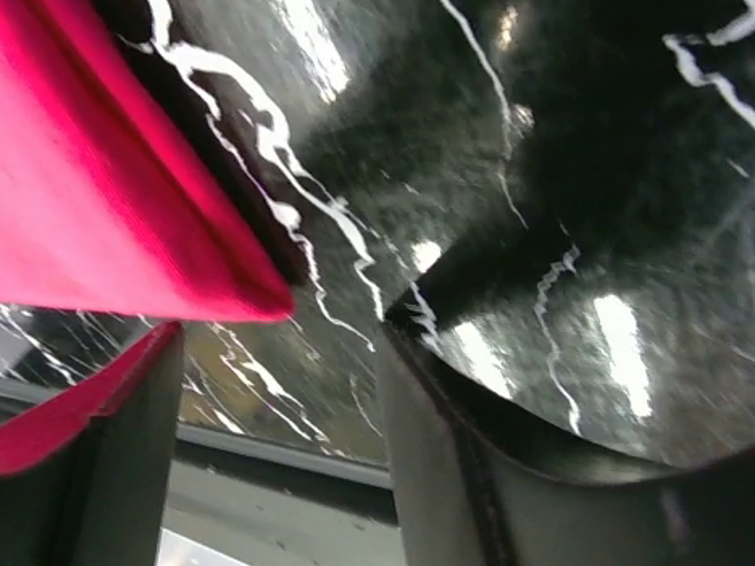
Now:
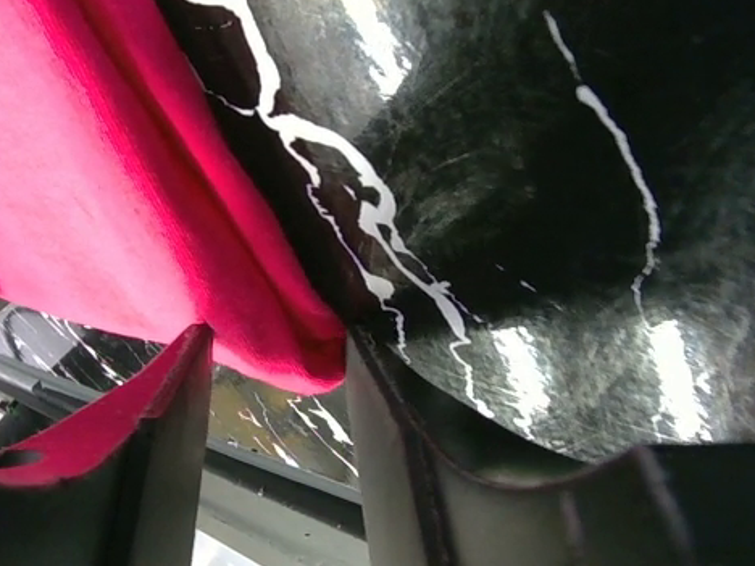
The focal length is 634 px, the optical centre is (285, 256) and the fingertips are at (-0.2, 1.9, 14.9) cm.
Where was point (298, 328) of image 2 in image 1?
[238, 271]
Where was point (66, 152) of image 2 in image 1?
out of view
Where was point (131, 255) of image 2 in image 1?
[60, 216]
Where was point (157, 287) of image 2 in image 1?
[90, 248]
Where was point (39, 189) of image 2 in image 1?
out of view
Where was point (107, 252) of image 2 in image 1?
[36, 217]
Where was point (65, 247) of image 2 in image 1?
out of view
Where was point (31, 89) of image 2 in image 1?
out of view
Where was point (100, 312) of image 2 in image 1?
[37, 286]
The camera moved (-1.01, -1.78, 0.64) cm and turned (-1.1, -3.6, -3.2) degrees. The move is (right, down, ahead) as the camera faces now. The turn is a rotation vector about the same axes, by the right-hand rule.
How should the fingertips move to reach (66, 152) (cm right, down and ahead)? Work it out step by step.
In image 1: out of view, so can't triangulate
Depth by eye: about 14.2 cm
Right of the camera = (x - centre x) * depth / focal length = (66 - 285) * 14.2 / 634 = -4.9 cm
Down from the camera = (y - centre y) * depth / focal length = (152 - 256) * 14.2 / 634 = -2.3 cm
From the fingertips = (right, down, depth) - fingertips = (-4.9, -2.3, 14.2) - (-0.2, 1.9, 14.9) = (-4.7, -4.2, -0.7) cm
Between the fingers? no
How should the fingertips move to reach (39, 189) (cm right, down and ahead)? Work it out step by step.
In image 1: out of view, so can't triangulate
Depth by eye: about 17.1 cm
Right of the camera = (x - centre x) * depth / focal length = (39 - 285) * 17.1 / 634 = -6.6 cm
Down from the camera = (y - centre y) * depth / focal length = (189 - 256) * 17.1 / 634 = -1.8 cm
From the fingertips = (right, down, depth) - fingertips = (-6.6, -1.8, 17.1) - (-0.2, 1.9, 14.9) = (-6.4, -3.7, 2.2) cm
Between the fingers? no
